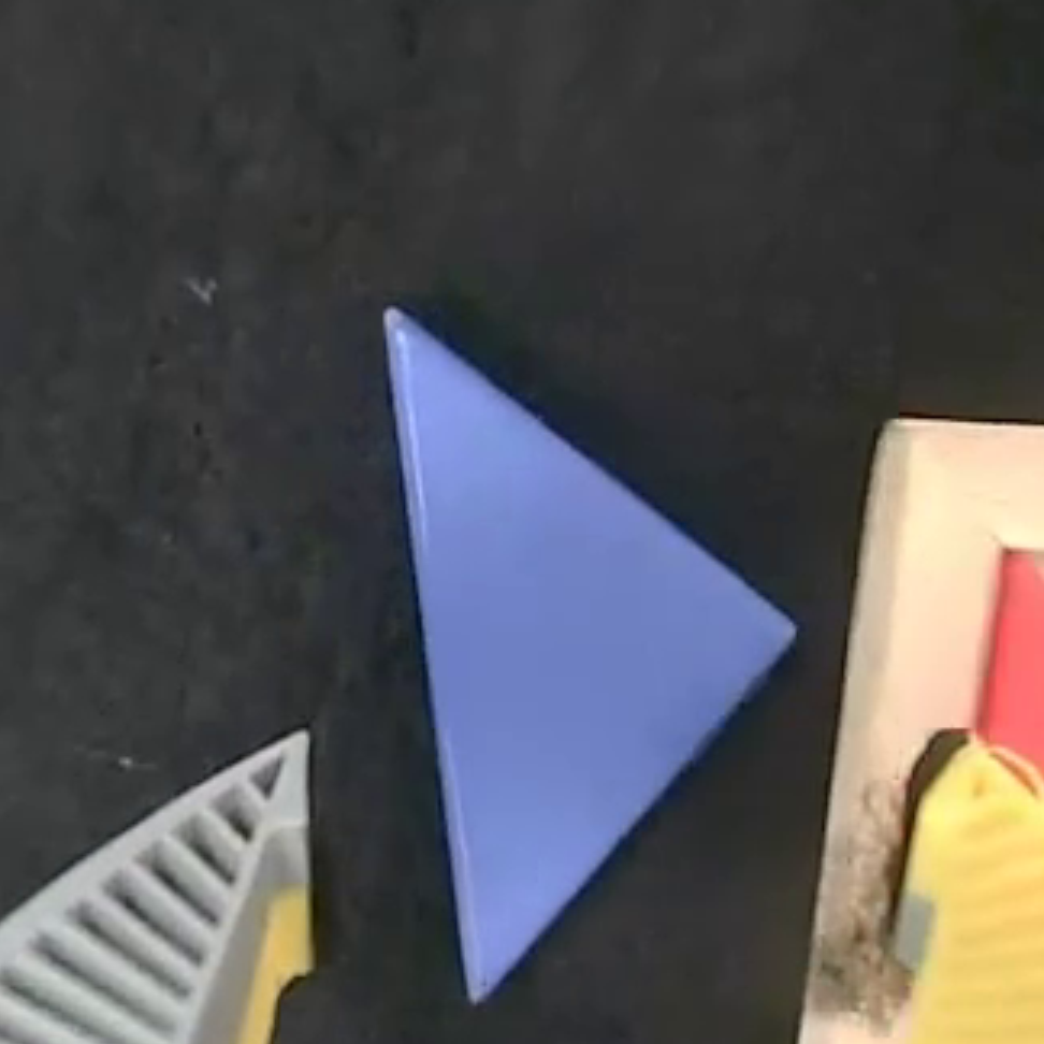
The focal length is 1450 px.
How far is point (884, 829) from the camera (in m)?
0.14
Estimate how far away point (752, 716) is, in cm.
14.2
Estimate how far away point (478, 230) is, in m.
0.13
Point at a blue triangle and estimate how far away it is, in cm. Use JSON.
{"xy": [597, 646], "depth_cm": 13.1}
